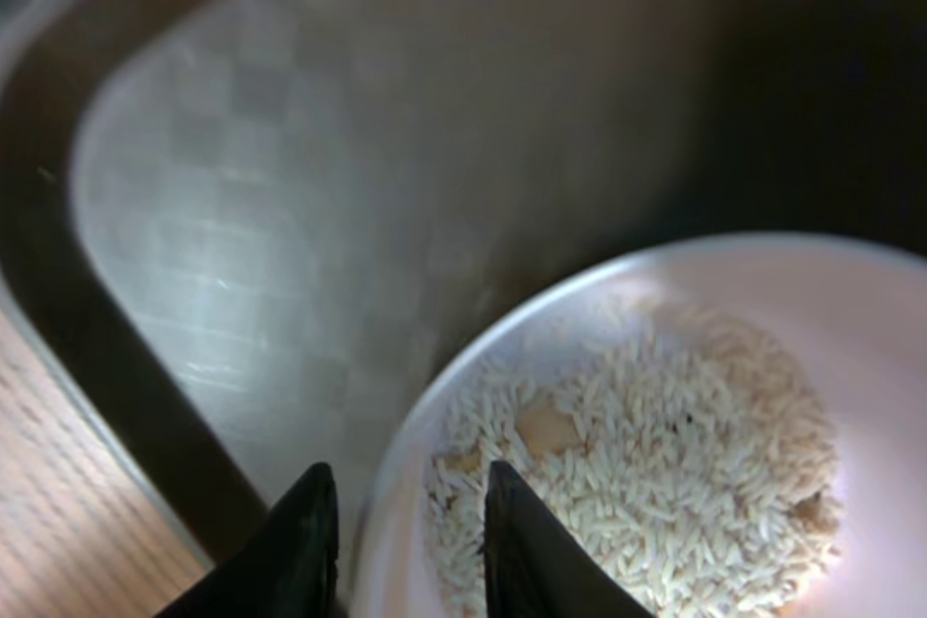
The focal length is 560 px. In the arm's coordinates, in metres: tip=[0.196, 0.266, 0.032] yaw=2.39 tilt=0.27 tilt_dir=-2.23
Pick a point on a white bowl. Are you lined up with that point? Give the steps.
White bowl: pixel (895, 392)
Spot straight below the gripper: (407, 441)
Offset right in the picture ≈ 0.100 m
Offset up in the picture ≈ 0.015 m
Picture right, in the arm's axes = (cos(yaw), sin(yaw)) = (cos(2.39), sin(2.39)) = (-0.731, 0.683)
Picture up, in the arm's axes = (-sin(yaw), cos(yaw)) = (-0.683, -0.731)
Move = offset right × picture right + offset up × picture up = 0.100 × (-0.731, 0.683) + 0.015 × (-0.683, -0.731) = (-0.083, 0.057) m
Target = tip + move = (0.196, 0.266) + (-0.083, 0.057) = (0.113, 0.323) m
Length of the move = √((-0.083)² + 0.057²) = 0.101 m
Lined up (within 0.02 m)? 0.101 ≥ 0.02, so no
